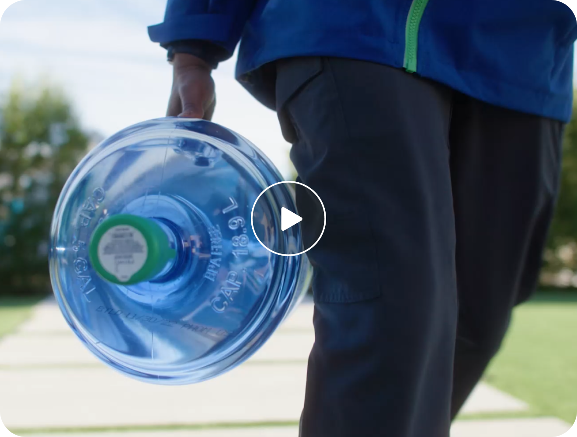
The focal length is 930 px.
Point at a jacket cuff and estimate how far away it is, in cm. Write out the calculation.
Pixel: (196, 30)
Edges: (148, 30), (237, 32)
Size in pixels = √((237 - 148)² + (32 - 30)²) = 89 px
Real size ≈ 9.5 cm
Distance from the camera = focal length · real size / size in pixels = 930 · 9.5 / 89 = 99.3 cm
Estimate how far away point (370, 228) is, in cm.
83.6
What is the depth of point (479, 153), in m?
0.99
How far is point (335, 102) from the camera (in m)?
0.86
